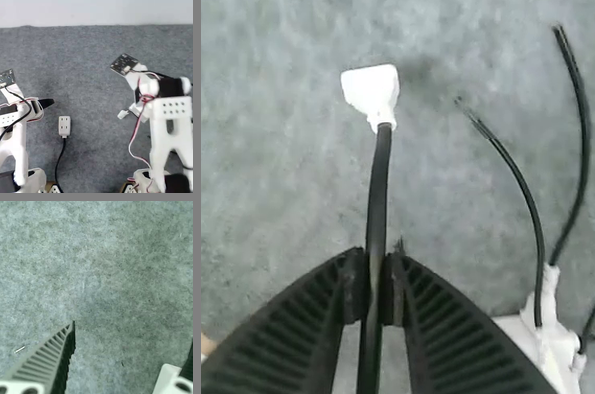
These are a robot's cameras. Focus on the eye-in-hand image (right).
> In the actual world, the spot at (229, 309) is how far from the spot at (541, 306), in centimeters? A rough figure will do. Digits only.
17
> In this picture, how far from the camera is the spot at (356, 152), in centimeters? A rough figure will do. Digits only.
24
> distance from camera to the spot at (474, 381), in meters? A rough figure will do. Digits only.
0.09
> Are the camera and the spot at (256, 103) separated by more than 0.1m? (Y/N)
Y
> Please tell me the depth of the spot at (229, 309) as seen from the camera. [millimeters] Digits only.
262
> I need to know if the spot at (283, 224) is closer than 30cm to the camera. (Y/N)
Y
